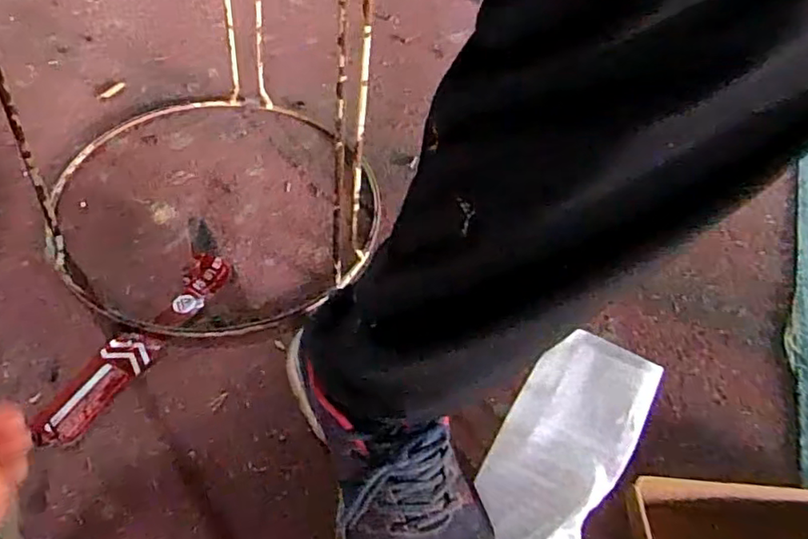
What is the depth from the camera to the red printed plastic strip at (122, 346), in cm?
56.0
